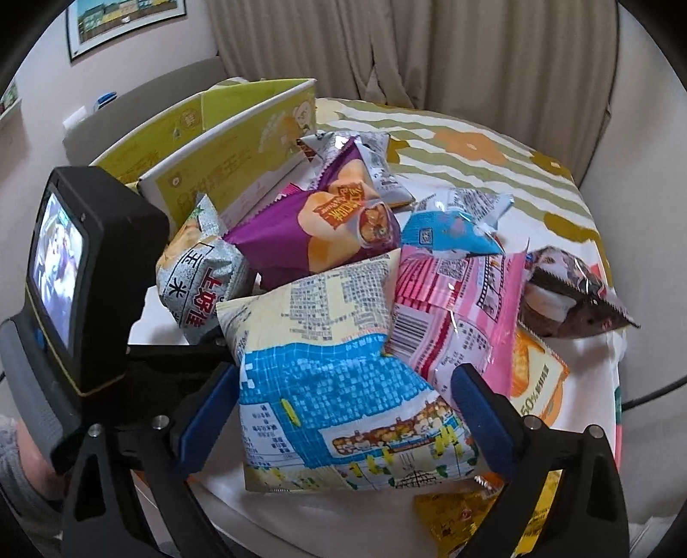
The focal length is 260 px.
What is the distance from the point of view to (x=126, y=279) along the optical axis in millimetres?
63

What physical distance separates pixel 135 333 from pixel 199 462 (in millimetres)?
211

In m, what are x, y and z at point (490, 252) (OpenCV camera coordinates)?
(0.103, -0.028, 0.163)

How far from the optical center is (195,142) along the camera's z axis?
15.8cm

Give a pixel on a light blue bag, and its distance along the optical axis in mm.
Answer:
(451, 231), 177 mm

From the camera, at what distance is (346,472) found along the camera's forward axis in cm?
8.8

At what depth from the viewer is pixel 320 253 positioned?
0.128 metres

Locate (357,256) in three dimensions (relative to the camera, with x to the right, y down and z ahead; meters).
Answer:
(0.007, -0.019, 0.137)

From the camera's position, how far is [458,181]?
599 millimetres

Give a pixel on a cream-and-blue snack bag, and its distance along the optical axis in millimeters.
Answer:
(338,378), 89 millimeters

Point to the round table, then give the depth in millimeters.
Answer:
[493,142], 749 millimeters

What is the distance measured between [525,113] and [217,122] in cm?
123.5

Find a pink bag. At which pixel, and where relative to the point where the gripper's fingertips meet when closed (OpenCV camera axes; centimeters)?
(454,313), offset (5.1, -2.7, -1.4)

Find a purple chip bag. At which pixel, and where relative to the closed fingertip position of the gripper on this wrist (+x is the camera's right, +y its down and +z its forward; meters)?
(317, 231), offset (-0.013, -0.065, -0.005)

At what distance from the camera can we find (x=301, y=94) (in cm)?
25.3

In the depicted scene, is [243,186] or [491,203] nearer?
[491,203]

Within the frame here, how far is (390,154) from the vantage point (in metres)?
0.672

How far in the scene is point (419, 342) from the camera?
0.116 m

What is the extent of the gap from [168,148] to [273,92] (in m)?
0.193

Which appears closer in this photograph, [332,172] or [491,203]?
[332,172]

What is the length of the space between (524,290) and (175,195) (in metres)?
0.249

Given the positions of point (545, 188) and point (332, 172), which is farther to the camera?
point (545, 188)

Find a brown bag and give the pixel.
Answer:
(571, 295)
